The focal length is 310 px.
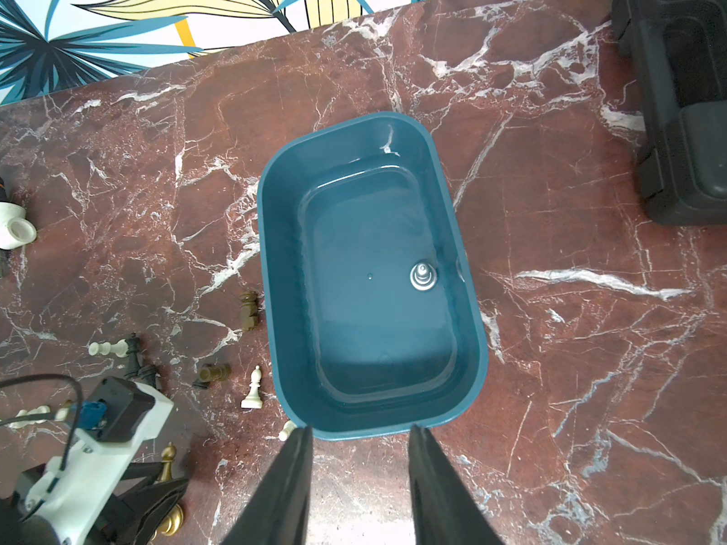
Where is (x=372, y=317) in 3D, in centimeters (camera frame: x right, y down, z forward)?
(0.9, 4.0, 30.2)

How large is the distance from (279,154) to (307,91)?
0.446ft

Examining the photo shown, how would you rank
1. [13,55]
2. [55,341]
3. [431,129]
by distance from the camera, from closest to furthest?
[431,129] < [55,341] < [13,55]

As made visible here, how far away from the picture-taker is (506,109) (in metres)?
0.321

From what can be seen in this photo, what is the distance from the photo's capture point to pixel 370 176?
0.330 m

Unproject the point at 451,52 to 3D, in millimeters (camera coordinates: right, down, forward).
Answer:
(101, -235, 348)

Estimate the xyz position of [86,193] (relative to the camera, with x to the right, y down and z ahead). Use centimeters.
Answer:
(-39.1, -10.5, 42.3)

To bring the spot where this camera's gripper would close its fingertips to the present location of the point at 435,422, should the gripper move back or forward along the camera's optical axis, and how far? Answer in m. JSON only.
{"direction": "forward", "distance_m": 0.121}

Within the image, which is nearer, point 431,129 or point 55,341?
point 431,129

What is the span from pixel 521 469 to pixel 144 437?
0.296 metres

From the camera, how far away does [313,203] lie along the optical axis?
34.1 cm

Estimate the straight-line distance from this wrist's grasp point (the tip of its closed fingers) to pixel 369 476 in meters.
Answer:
0.219

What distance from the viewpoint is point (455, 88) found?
0.338m

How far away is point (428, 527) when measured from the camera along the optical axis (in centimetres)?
7.0

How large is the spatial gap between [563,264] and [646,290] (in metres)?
0.064

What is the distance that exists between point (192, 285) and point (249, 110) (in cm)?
22.0

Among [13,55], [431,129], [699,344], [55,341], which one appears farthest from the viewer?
[13,55]

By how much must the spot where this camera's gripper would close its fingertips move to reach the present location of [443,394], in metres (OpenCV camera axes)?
(0.068, 0.046, 0.164)

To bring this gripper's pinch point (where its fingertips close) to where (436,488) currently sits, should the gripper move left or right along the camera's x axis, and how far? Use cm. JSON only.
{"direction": "right", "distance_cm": 1.8}

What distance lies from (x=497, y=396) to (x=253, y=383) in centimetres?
23.1

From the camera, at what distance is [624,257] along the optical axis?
0.272 m

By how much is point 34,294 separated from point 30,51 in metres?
0.342

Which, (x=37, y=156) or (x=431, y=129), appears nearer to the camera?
(x=431, y=129)

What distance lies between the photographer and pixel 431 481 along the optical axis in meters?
0.072

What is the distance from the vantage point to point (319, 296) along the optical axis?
318mm

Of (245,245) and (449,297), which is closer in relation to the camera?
(449,297)

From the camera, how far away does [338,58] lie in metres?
0.379
